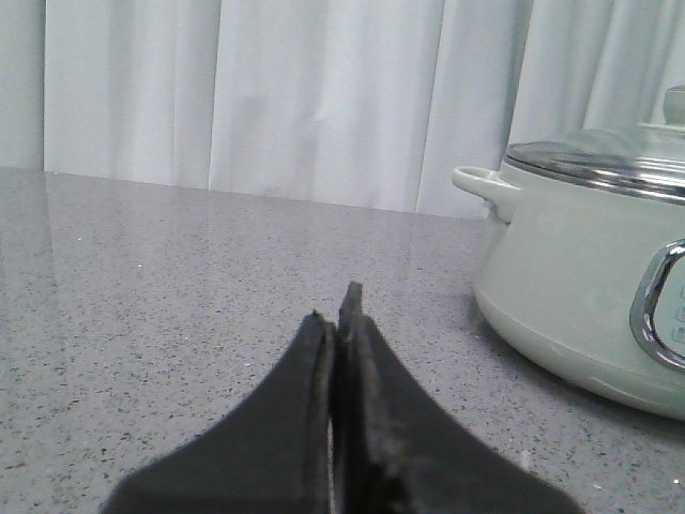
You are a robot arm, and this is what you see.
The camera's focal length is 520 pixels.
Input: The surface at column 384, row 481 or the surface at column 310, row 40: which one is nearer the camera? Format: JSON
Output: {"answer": "surface at column 384, row 481"}
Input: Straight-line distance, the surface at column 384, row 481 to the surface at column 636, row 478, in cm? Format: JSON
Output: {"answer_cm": 25.7}
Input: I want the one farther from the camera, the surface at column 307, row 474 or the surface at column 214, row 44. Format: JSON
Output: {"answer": "surface at column 214, row 44"}
